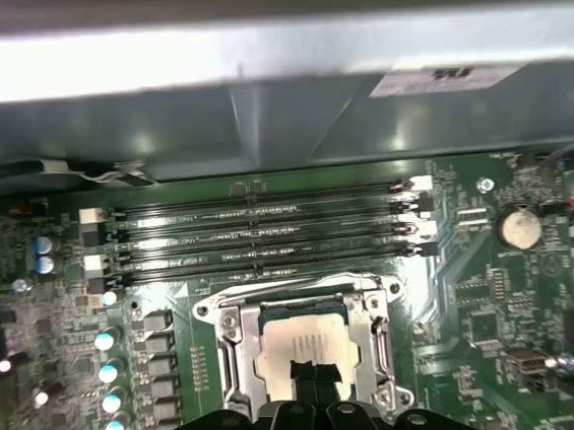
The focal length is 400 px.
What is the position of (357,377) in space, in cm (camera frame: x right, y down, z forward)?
(3.4, 7.9, 19.1)

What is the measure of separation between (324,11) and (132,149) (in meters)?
0.114

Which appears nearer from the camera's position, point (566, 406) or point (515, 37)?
point (515, 37)

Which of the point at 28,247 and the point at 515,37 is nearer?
the point at 515,37

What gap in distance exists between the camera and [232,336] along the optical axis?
19.2 cm

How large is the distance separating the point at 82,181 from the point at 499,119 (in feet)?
0.558

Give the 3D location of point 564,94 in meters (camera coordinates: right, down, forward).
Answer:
(0.077, -0.034, 0.111)

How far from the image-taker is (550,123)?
0.495 ft

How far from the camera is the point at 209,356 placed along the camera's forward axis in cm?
19.4

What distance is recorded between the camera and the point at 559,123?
15.2 cm

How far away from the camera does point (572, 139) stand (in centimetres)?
19.0

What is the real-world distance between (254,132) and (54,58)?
8.7 cm

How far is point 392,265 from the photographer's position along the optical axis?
0.200m

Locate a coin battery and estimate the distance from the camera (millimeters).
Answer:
(519, 225), 199 millimeters

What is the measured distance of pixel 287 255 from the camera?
0.196 m

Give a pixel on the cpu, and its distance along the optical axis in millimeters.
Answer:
(306,338), 189 millimeters

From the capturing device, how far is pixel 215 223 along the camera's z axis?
0.638 feet

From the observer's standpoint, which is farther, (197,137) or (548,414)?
(548,414)

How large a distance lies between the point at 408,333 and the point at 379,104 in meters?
0.135
